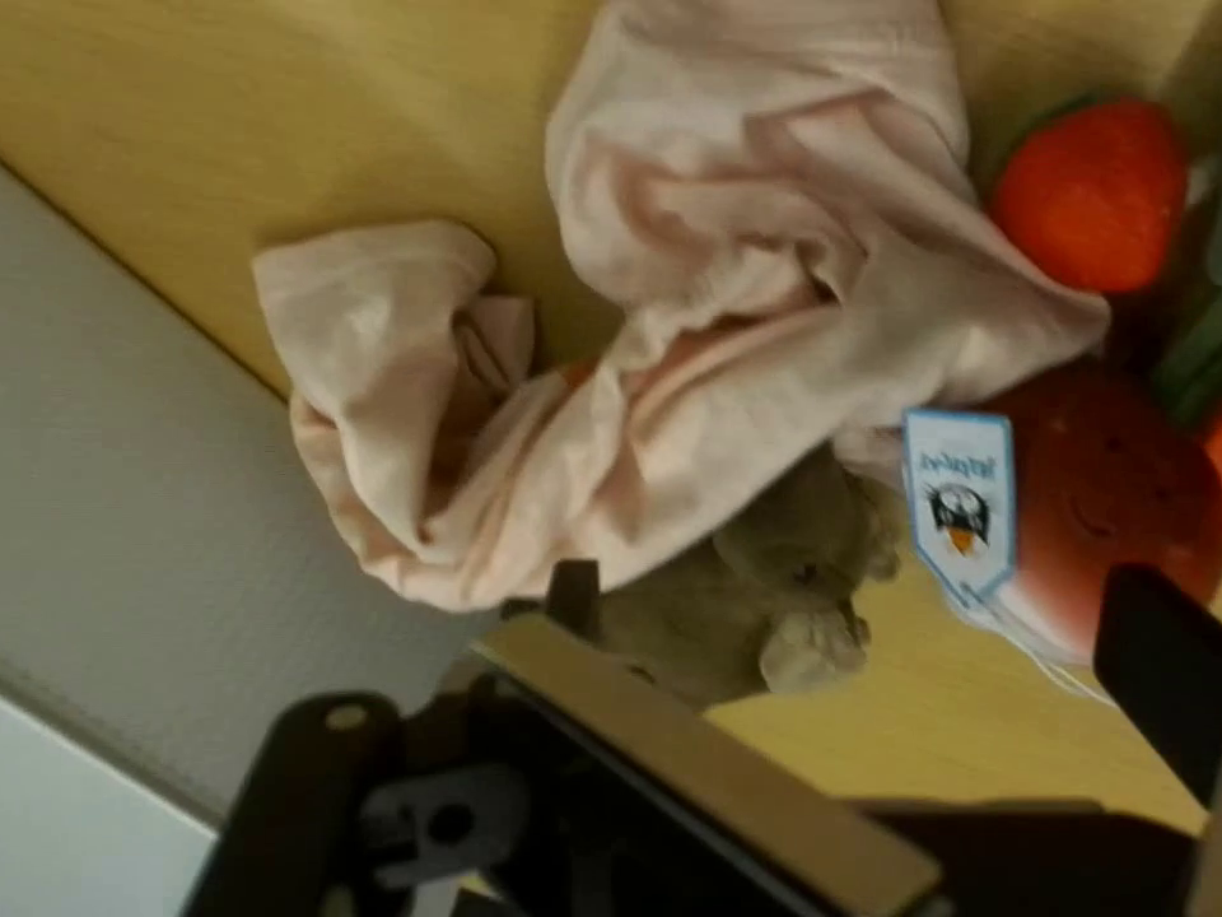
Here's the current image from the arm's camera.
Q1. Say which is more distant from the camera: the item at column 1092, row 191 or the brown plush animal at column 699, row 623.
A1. the brown plush animal

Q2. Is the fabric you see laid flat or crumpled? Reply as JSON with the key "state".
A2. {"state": "crumpled"}

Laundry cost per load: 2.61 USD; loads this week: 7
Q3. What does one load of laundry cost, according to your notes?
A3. 2.61 USD

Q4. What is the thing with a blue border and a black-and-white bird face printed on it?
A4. A toy's tag

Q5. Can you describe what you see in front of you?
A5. A crumpled pale pink cloth lies on a yellowish wooden surface among soft toys, including a brown plush animal and a red one with a smiling face, with parts of a black gripper in the foreground.

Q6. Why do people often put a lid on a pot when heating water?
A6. A lid keeps the heat in, so the water boils sooner.

